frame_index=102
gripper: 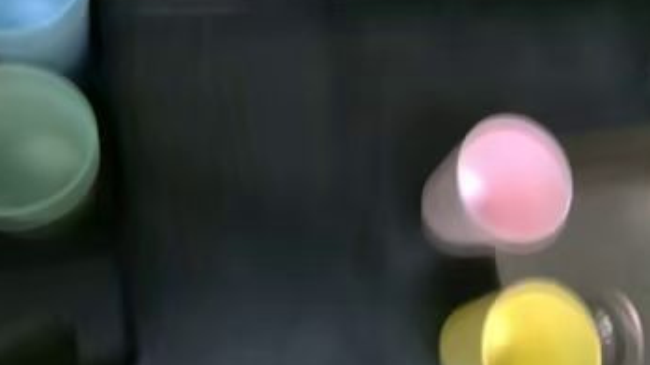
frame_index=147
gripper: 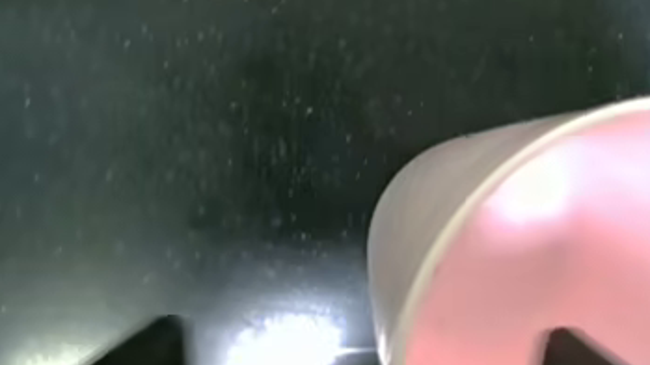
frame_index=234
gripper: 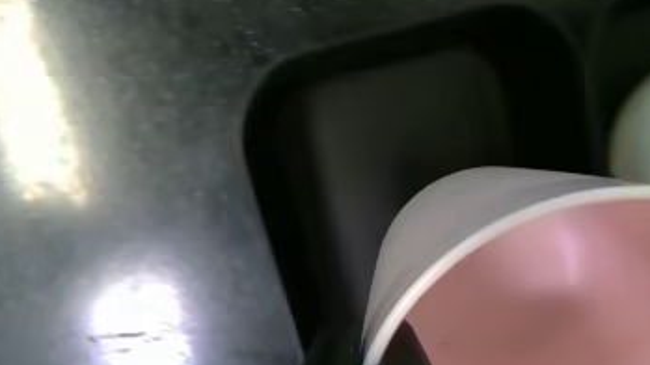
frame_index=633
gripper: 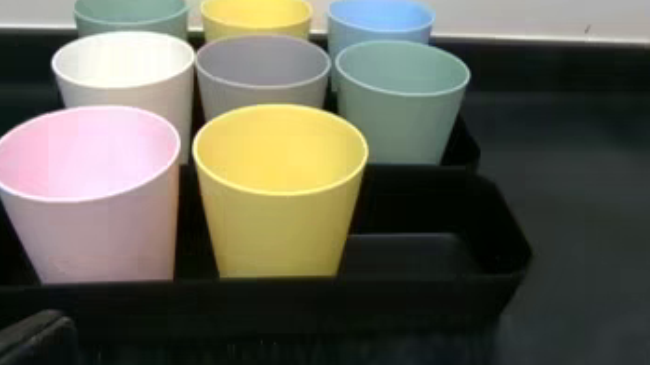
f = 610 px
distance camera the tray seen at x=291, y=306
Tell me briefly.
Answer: The depth is 26.9cm.
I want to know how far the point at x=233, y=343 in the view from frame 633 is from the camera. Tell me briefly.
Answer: Depth: 28.0cm.
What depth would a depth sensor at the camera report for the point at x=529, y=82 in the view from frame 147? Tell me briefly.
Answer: 15.9cm from the camera.
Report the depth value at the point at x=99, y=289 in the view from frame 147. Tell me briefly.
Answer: Depth: 14.8cm.
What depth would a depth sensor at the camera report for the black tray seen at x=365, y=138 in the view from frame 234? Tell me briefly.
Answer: Around 19.5cm.
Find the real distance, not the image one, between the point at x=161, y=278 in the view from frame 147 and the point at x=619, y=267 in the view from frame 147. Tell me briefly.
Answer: 10.6cm or so.
